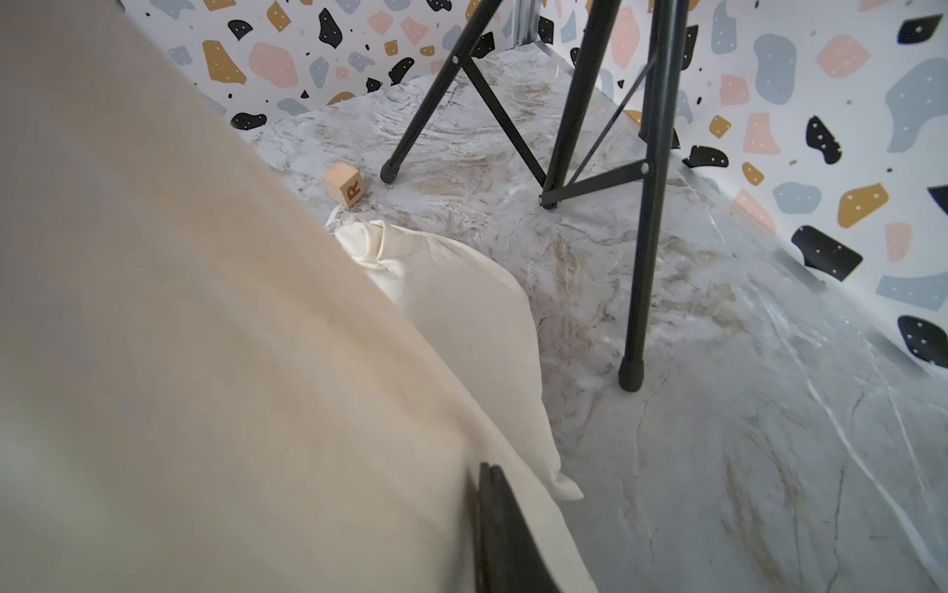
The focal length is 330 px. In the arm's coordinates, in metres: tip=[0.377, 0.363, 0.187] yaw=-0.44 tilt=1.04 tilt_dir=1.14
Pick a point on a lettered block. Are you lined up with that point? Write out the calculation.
Lettered block: at (344, 184)
Where the gripper would land if it went straight down: (468, 484)
Error right in the image ≈ -0.134 m
Error up in the image ≈ 0.274 m
Image right, in the arm's axes = (cos(yaw), sin(yaw)) = (cos(-0.44), sin(-0.44)) = (0.905, -0.426)
Image up, in the arm's axes = (-sin(yaw), cos(yaw)) = (0.426, 0.905)
Move = error right × image right + error up × image up = -0.134 × (0.905, -0.426) + 0.274 × (0.426, 0.905) = (-0.005, 0.305) m
Target = tip + move = (0.377, 0.363) + (-0.005, 0.305) = (0.372, 0.668) m
Distance to move = √((-0.005)² + 0.305²) = 0.305 m
Lined up (within 0.02 m)? 0.305 ≥ 0.02, so no
